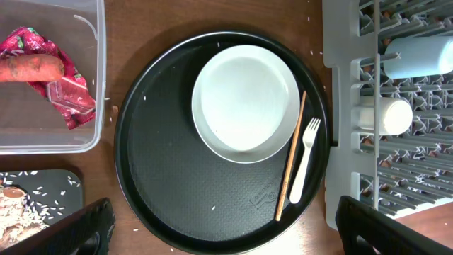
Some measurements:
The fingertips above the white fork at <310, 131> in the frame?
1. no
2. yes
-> 1
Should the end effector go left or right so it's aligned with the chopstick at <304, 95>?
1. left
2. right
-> 2
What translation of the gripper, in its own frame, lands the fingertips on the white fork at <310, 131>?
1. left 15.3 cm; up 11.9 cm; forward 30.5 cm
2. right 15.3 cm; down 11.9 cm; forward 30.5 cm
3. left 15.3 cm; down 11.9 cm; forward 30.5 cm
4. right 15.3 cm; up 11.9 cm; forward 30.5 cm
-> 2
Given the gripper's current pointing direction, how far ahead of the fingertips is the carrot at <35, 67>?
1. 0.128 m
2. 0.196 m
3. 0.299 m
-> 2
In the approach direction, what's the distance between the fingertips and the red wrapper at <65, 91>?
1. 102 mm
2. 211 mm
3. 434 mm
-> 2
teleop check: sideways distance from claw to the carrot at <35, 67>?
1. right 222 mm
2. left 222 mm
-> 2
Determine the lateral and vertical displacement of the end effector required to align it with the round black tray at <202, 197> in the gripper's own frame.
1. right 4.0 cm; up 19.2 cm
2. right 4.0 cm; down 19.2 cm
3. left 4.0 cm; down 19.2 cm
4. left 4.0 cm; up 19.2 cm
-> 3
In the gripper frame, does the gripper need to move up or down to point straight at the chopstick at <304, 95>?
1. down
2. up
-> 1
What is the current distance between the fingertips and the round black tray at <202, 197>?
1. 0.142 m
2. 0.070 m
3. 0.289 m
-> 3
